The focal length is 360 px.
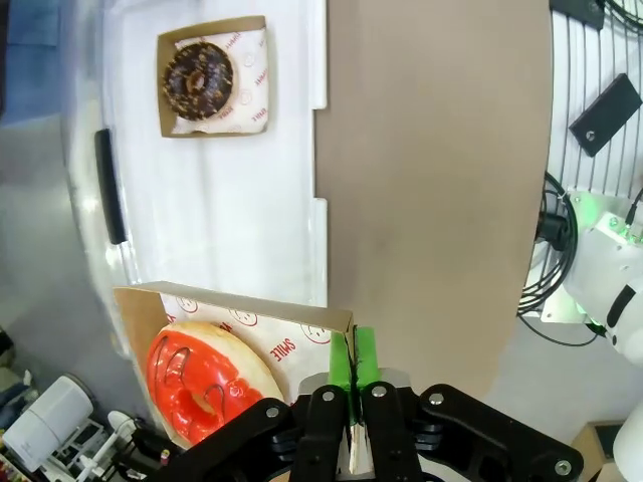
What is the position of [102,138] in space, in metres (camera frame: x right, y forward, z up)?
(-0.165, 0.234, 0.082)

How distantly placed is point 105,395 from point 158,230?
247.9 cm

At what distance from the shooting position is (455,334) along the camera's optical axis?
1.495 feet

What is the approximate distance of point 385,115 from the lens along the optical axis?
374 mm

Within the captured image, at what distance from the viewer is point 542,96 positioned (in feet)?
1.068

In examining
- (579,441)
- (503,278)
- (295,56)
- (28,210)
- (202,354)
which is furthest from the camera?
(28,210)

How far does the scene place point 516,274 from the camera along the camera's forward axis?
40.9 cm

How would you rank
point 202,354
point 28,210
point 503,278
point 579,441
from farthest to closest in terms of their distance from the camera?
point 28,210, point 579,441, point 503,278, point 202,354

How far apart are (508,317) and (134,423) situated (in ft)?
8.876

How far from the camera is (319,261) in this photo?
0.430m

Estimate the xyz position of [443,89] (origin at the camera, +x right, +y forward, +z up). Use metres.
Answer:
(0.130, 0.350, 0.167)

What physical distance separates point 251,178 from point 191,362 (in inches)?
11.73

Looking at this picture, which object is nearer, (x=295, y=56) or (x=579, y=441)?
(x=295, y=56)

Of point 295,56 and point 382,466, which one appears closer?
point 382,466

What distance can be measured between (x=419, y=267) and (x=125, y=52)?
47.8 centimetres

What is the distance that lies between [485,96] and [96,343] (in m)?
2.448

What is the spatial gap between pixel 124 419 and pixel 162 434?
1.086ft

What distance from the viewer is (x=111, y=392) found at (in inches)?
85.78

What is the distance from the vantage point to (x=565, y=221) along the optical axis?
474 millimetres

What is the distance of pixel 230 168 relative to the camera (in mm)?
426

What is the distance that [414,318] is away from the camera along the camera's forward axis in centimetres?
45.8

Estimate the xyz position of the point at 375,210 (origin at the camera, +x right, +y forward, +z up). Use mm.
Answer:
(62, 416, 41)

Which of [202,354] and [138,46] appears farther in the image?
[138,46]
